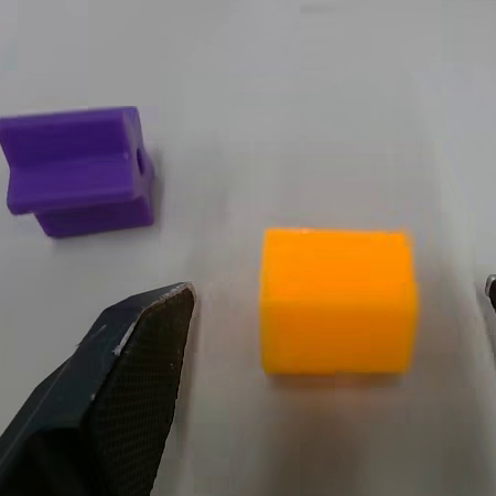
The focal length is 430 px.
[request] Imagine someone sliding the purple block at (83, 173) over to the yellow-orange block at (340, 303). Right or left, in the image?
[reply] right
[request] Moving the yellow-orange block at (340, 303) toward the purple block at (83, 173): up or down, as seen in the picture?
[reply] up
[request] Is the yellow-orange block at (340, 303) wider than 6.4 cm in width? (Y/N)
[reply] N
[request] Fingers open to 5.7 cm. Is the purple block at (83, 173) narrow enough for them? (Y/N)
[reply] Y
